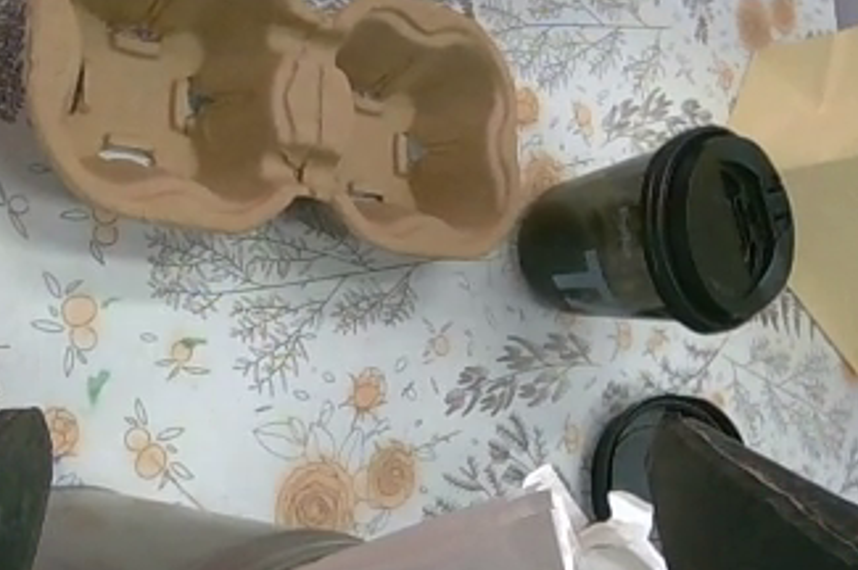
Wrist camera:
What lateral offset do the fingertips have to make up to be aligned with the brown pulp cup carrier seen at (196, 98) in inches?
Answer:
left: 2.5 in
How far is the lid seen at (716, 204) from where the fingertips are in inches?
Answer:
roughly 12.9 in
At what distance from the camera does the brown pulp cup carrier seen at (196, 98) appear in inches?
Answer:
roughly 15.6 in
